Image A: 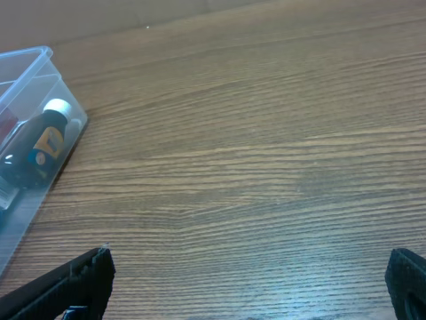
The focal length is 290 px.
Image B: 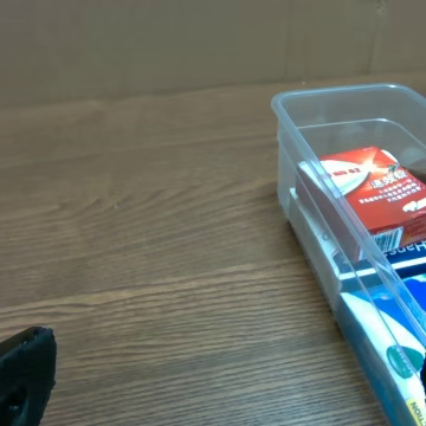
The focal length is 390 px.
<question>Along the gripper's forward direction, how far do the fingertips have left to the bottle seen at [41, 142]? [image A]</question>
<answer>22.2 cm</answer>
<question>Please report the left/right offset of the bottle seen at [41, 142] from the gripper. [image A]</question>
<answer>left 22.9 cm</answer>
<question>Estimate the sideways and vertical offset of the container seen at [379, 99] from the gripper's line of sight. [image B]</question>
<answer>right 12.8 cm, up 1.2 cm</answer>
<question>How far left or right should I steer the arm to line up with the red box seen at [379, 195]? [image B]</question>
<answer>right 9.6 cm</answer>
